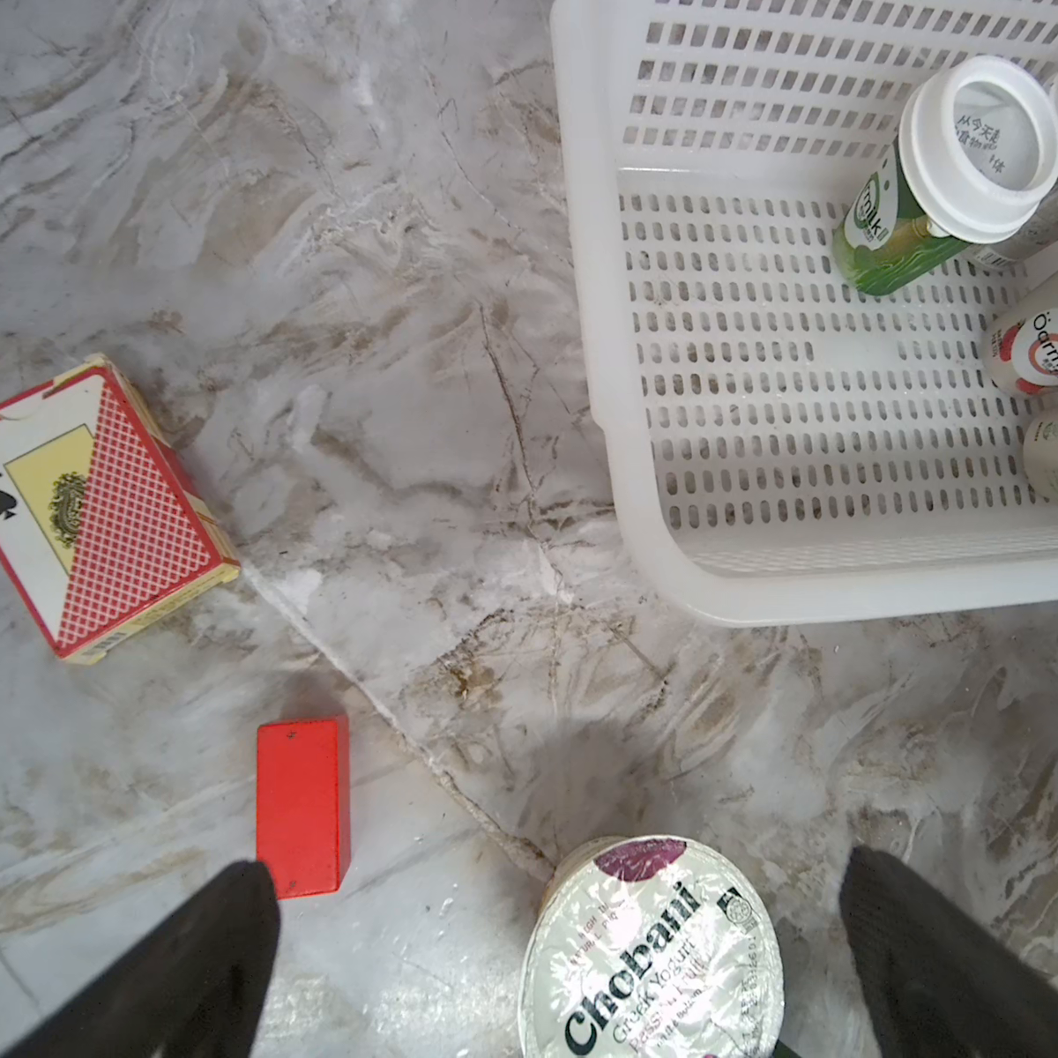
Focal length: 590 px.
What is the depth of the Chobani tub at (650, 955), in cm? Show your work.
Actual size ≈ 8.9 cm
Edge pixels: (527, 946), (778, 946)
Size in pixels = 778 - 527 = 251 px
Distance from the camera = focal length * actual size / size in pixels = 590 * 8.9 / 251 = 20.9 cm
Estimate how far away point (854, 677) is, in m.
0.293
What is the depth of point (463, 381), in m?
0.279
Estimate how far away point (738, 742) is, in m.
0.276
